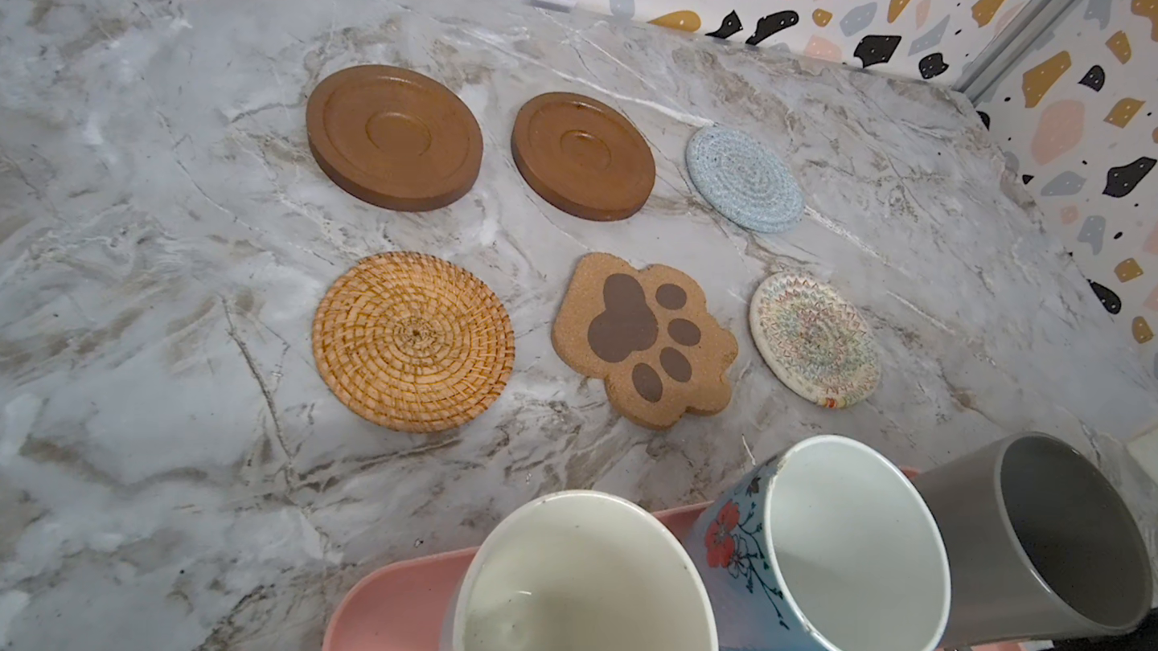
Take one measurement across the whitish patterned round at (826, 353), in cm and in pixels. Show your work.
Real size ≈ 10.6 cm
Edges: (758, 285), (869, 395)
Size in pixels = √((869 - 758)² + (395 - 285)²) = 156 px
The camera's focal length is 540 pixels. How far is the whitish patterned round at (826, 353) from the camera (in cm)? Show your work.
Distance from the camera = focal length × real size / size in pixels = 540 × 10.6 / 156 = 36.7 cm
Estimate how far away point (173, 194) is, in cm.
29.1
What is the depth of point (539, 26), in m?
0.456
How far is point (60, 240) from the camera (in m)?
0.264
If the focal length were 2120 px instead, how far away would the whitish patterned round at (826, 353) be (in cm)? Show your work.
Distance from the camera = focal length × real size / size in pixels = 2120 × 10.6 / 156 = 144.1 cm
